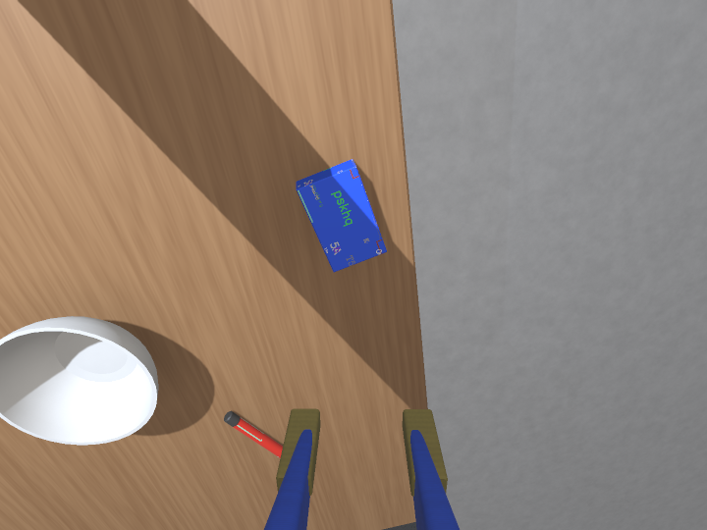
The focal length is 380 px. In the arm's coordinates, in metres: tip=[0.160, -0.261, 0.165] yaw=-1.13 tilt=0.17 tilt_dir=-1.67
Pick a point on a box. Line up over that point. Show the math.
Box: pixel (341, 215)
Where the gripper would land: (326, 223)
Gap right in the picture: about 0.011 m
Gap up in the picture: about 0.005 m
Picture right, in the arm's axes = (cos(yaw), sin(yaw)) = (cos(-1.13), sin(-1.13)) = (0.427, -0.904)
Picture up, in the arm's axes = (-sin(yaw), cos(yaw)) = (0.904, 0.427)
Move = gap right * picture right + gap up * picture up = 0.011 * (0.427, -0.904) + 0.005 * (0.904, 0.427) = (0.009, -0.008) m
New position = tip + move = (0.160, -0.261) + (0.009, -0.008) = (0.169, -0.269) m
Distance to move = sqrt(0.009^2 + (-0.008)^2) = 0.012 m
Lined up before the move (within 0.02 m)? 0.012 < 0.02, so yes
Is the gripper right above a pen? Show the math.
Pen: pixel (253, 433)
Where the gripper would land: (326, 223)
Gap right in the picture: about -0.079 m
Gap up in the picture: about -0.221 m
Picture right, in the arm's axes = (cos(yaw), sin(yaw)) = (cos(-1.13), sin(-1.13)) = (0.427, -0.904)
Picture up, in the arm's axes = (-sin(yaw), cos(yaw)) = (0.904, 0.427)
Move = gap right * picture right + gap up * picture up = -0.079 * (0.427, -0.904) + (-0.221) * (0.904, 0.427) = (-0.234, -0.023) m
New position = tip + move = (0.160, -0.261) + (-0.234, -0.023) = (-0.074, -0.284) m
Distance to move = sqrt((-0.234)^2 + (-0.023)^2) = 0.235 m
Lined up (within 0.02 m)? 0.235 >= 0.02, so no
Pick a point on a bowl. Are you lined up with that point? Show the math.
Bowl: pixel (76, 381)
Where the gripper would land: (326, 223)
Gap right in the picture: about -0.216 m
Gap up in the picture: about -0.136 m
Picture right, in the arm's axes = (cos(yaw), sin(yaw)) = (cos(-1.13), sin(-1.13)) = (0.427, -0.904)
Picture up, in the arm's axes = (-sin(yaw), cos(yaw)) = (0.904, 0.427)
Move = gap right * picture right + gap up * picture up = -0.216 * (0.427, -0.904) + (-0.136) * (0.904, 0.427) = (-0.215, 0.137) m
New position = tip + move = (0.160, -0.261) + (-0.215, 0.137) = (-0.055, -0.124) m
Distance to move = sqrt((-0.215)^2 + 0.137^2) = 0.255 m
Lined up (within 0.02 m)? 0.255 >= 0.02, so no
